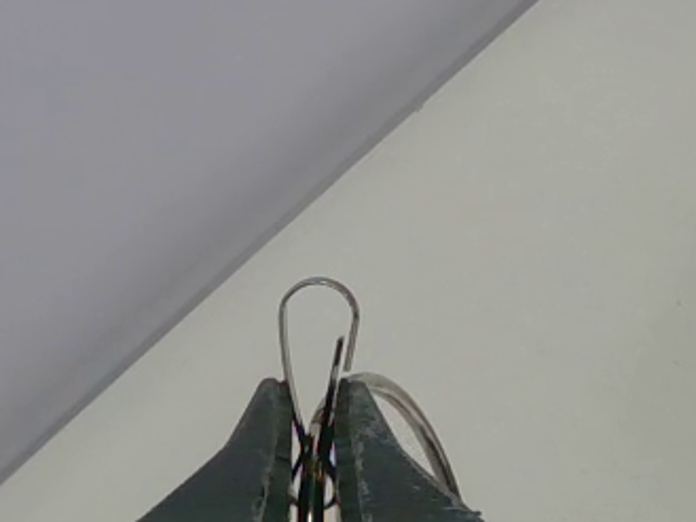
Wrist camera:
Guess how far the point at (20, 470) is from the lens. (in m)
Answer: 0.635 meters, roughly.
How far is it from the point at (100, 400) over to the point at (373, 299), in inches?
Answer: I get 9.4 inches.
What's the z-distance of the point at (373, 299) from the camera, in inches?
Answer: I'd estimate 22.7 inches.
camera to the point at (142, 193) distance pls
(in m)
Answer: About 0.633 meters.
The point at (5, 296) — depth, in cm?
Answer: The camera is 60.9 centimeters from the point at (5, 296).
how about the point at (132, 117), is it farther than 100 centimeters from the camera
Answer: No
